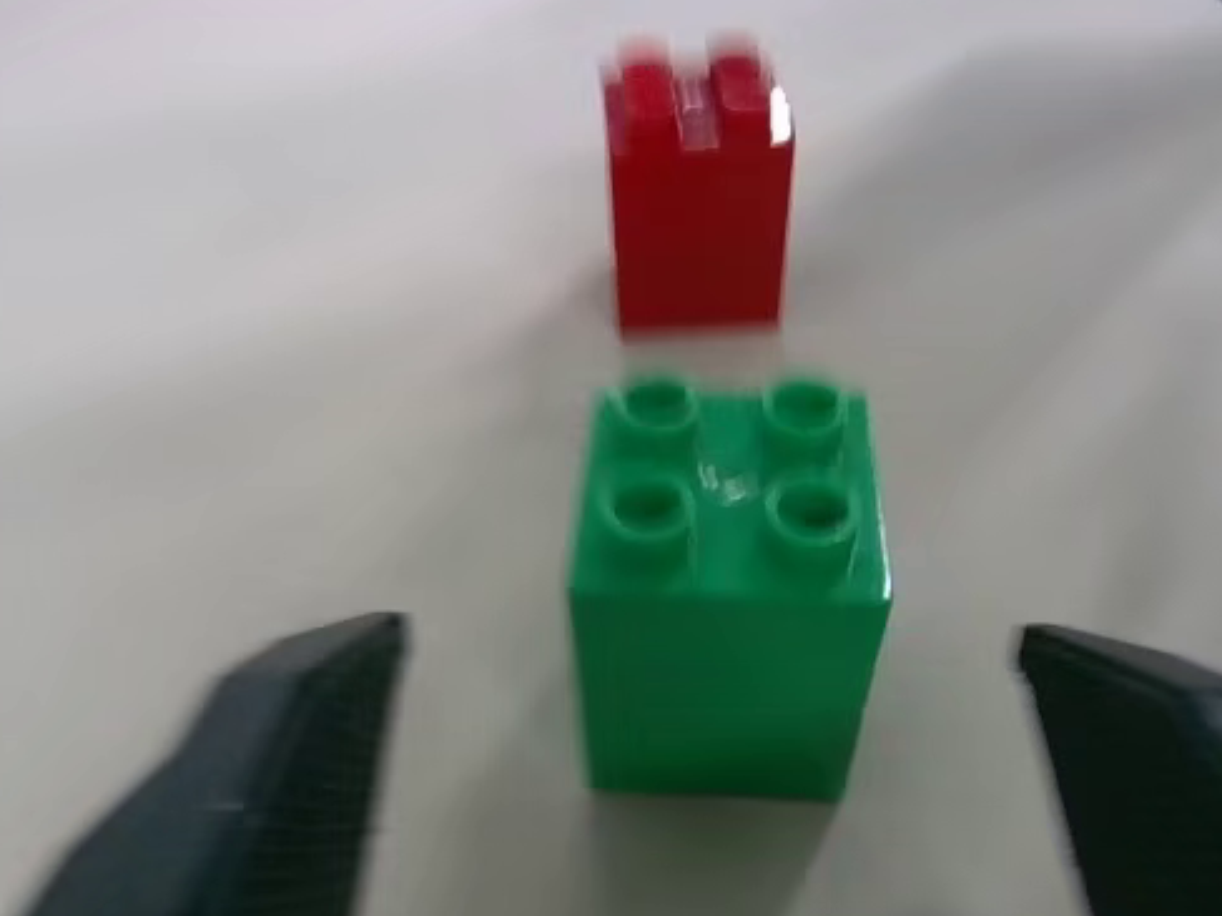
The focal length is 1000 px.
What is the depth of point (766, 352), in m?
0.181
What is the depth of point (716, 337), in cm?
18.5
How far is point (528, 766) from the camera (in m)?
0.119
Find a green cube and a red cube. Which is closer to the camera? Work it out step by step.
Green cube: pixel (731, 601), depth ≈ 9.5 cm
Red cube: pixel (703, 191), depth ≈ 17.0 cm
Compare the depths: 9.5 < 17.0
Closer to the camera: green cube
